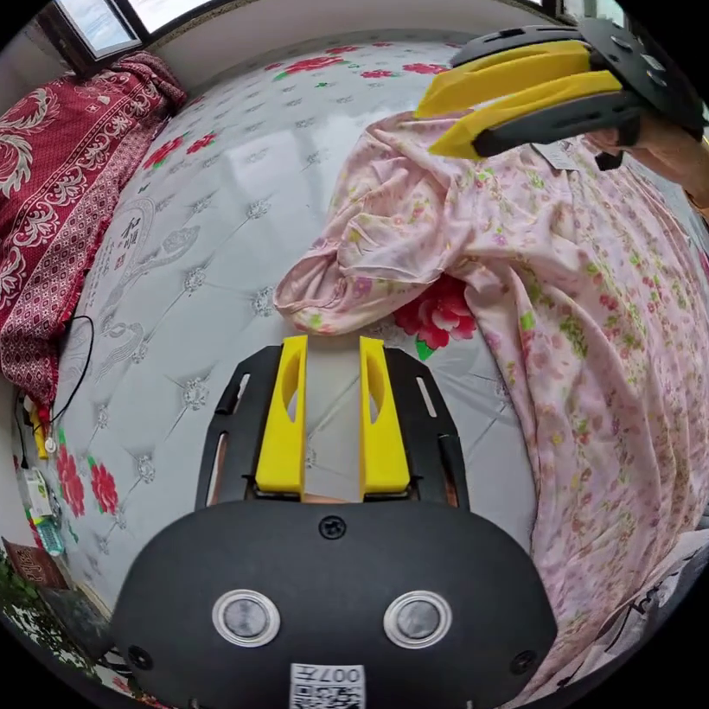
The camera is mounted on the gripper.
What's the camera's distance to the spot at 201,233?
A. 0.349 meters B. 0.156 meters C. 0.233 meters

C.

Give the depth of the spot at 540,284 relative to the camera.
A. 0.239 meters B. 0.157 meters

B.

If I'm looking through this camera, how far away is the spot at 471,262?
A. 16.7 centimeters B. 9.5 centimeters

A.

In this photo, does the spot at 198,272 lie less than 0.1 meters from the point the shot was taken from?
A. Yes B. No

B.

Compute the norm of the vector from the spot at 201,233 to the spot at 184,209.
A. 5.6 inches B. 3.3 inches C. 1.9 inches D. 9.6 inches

B.

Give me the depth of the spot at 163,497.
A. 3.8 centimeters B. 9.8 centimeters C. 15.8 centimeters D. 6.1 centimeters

C.

